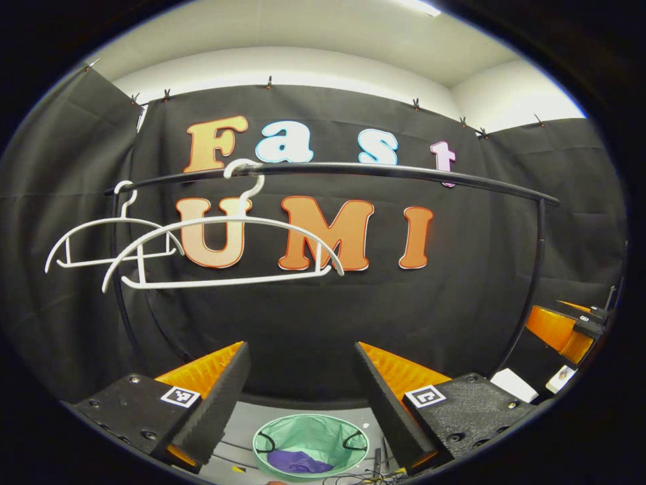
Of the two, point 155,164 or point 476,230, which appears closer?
point 155,164

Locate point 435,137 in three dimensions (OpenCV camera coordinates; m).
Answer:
(0.574, -0.585, 0.847)

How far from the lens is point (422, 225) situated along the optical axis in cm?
84.5

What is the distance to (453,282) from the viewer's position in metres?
0.863

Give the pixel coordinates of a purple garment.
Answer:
[298,461]

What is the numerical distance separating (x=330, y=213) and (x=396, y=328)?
24.72 inches

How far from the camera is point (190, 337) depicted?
792 mm

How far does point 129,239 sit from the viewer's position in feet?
2.035

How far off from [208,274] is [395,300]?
774mm

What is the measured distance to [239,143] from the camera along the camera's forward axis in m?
0.740

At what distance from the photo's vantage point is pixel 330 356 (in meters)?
0.842

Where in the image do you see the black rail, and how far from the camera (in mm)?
(345, 170), 243 mm

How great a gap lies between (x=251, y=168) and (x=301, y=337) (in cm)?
81.1

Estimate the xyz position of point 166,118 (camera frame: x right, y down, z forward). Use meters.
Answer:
(-0.736, -0.692, 0.664)

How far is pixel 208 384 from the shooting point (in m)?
0.076

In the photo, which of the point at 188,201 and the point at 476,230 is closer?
the point at 188,201

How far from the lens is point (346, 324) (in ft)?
2.729

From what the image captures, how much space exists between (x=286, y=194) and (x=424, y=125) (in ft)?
2.607

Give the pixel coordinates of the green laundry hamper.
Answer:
[338, 435]
